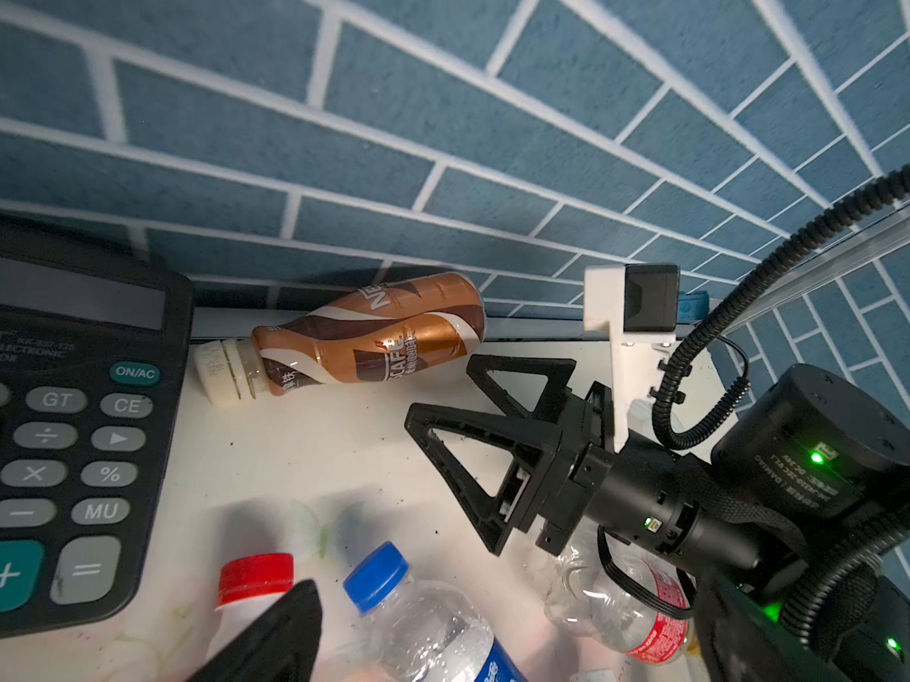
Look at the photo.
(1) If the column index for the calculator at pixel (63, 414) were accidentally copied from the brown bottle at pixel (365, 342), would it be too large or too small, with columns numbered left to right?
1. too small 2. too large
Solution: 2
(2) If a scanner read the photo column by column starting from the left, which would it reach first: the calculator at pixel (63, 414) or the brown bottle at pixel (365, 342)?
1. the calculator 2. the brown bottle
Solution: 1
